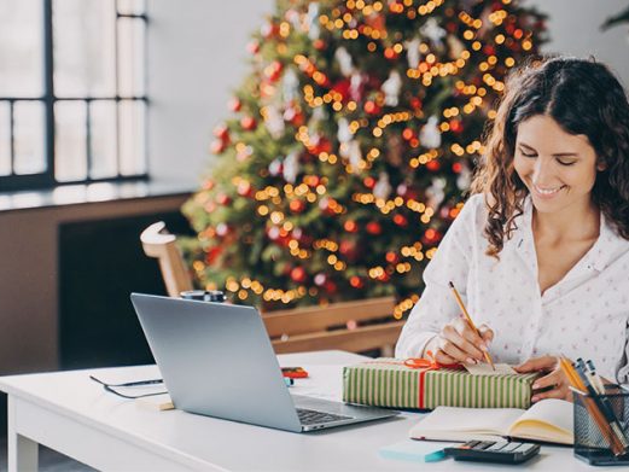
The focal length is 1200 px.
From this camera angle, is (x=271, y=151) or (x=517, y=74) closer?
(x=517, y=74)

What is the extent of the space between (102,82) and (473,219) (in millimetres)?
4076

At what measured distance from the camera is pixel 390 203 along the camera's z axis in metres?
4.46

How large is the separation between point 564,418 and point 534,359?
0.23m

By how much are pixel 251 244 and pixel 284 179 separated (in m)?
0.31

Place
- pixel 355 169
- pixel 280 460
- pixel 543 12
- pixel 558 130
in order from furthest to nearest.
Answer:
pixel 543 12
pixel 355 169
pixel 558 130
pixel 280 460

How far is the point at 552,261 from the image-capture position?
2290 millimetres

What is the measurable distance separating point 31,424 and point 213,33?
415 centimetres

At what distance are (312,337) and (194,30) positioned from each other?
352cm

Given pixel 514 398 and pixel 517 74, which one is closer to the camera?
pixel 514 398

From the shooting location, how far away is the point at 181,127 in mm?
6246

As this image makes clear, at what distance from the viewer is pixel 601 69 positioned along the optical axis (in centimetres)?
224

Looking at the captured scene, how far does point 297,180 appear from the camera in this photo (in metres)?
4.65

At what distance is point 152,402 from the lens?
6.84 feet

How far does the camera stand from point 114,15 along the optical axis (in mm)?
6115

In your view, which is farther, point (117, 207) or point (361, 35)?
point (117, 207)

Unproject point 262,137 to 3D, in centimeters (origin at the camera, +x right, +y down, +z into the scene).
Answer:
(-20, -39, 474)

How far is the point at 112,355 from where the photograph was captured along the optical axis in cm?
563

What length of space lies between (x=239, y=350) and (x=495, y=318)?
0.63 metres

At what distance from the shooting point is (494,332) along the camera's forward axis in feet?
7.58

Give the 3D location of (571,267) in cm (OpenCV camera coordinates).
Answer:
(48, 6, 227)

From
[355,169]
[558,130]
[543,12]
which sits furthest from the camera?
[543,12]

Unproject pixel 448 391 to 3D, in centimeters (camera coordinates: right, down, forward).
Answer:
(23, 26, 203)
